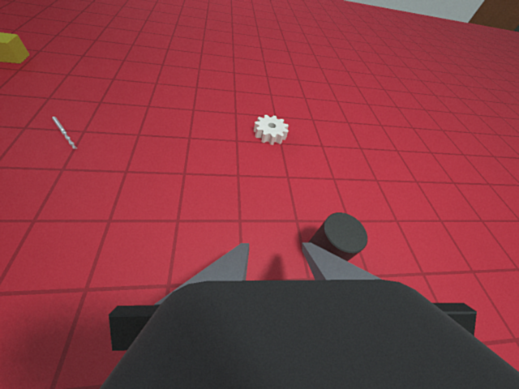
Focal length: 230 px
Input: Where is the cylinder near (x=340, y=236) left-right relative to the gripper fingers, and how far?
Output: About 4.8 centimetres to the right.
Input: Would the gripper still be short of the cube near (x=12, y=49) after advancing 10 centimetres in the direction it points?
Output: yes
Input: How should the TCP move vertically in its camera image, up or down, to point straight at the cube near (x=12, y=49)?
Output: It has to go up to point at the cube near (x=12, y=49).
Input: What's the fingertip-to-target distance if the target is the gear near (x=272, y=133)?
Output: 16.0 centimetres, roughly.
Input: Determine how far the end effector tips are from the drill bit near (x=63, y=132).
Output: Roughly 25.2 centimetres.
Input: How far must the end effector move forward until its tips are level with the point at (x=60, y=250)?
Output: About 1.2 centimetres, forward only.
Input: tool tip to the point at (x=5, y=253), in tool frame
Output: You'd move 19.7 centimetres to the left, 0.7 centimetres down and 0.5 centimetres forward.
Input: What left/right and up/down correction puts the point at (x=221, y=109) dead ahead of the jaws?
Output: 6.3 centimetres to the left and 13.3 centimetres up should do it.
